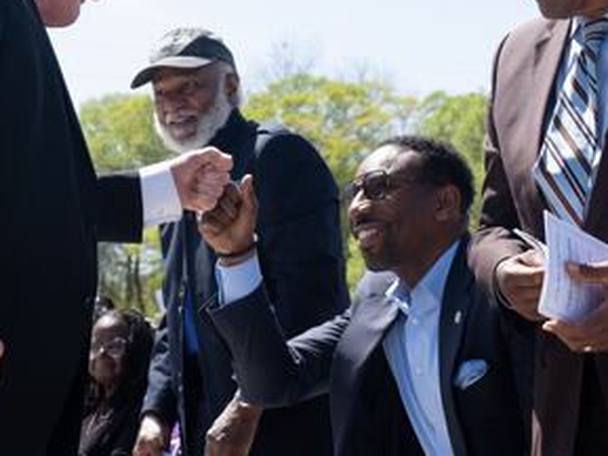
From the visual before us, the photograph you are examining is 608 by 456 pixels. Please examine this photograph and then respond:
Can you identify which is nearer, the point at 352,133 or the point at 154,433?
the point at 154,433

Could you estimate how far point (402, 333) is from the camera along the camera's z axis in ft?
15.4

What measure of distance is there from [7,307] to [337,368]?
173 cm

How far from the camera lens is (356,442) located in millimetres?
4543

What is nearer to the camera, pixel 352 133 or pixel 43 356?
pixel 43 356

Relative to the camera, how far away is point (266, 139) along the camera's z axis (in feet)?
17.2

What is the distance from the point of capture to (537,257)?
295 cm

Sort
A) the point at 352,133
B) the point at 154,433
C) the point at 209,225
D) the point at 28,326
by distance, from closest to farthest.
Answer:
the point at 28,326, the point at 209,225, the point at 154,433, the point at 352,133

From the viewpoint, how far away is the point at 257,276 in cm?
473

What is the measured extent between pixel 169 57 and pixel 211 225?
1216 mm

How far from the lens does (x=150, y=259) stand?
5384cm

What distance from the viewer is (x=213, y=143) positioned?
17.7ft

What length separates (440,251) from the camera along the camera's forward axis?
476 centimetres

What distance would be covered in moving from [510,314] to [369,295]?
1.42 meters

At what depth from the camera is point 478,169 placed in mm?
47441

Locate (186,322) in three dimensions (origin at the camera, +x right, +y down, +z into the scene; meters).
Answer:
(-0.39, 0.31, 5.26)

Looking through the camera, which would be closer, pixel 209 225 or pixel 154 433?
pixel 209 225

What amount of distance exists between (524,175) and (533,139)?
7 cm

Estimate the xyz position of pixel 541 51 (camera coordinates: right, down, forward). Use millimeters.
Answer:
(488, -363, 3278)

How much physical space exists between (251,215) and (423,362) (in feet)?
2.19

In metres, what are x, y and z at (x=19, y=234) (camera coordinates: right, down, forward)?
(-0.56, 0.01, 3.15)

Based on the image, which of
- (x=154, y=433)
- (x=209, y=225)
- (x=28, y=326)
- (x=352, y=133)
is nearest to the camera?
(x=28, y=326)

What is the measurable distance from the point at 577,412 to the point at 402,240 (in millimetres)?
1865
